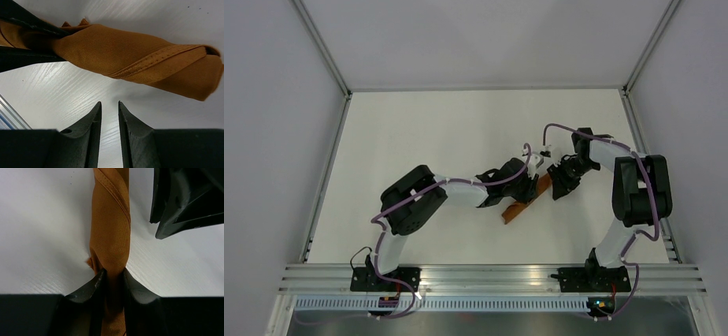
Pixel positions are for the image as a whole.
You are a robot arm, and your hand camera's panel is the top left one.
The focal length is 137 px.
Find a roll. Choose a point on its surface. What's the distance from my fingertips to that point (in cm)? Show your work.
Where the fingertips would meet: pixel (109, 103), depth ≈ 14.9 cm
Roll: pixel (122, 52), depth ≈ 10.9 cm
Forward = object depth − fingertip depth = 10.9 − 14.9 = -4.0 cm
Right of the fingertips ≈ 1.1 cm
Down from the fingertips ≈ -4.6 cm
Straight-line distance = √(forward² + right² + down²) = √((-4.0)² + 1.1² + (-4.6)²) = 6.2 cm
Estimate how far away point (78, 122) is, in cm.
9.0
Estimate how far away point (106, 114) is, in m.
0.179
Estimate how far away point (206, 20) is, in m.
0.098
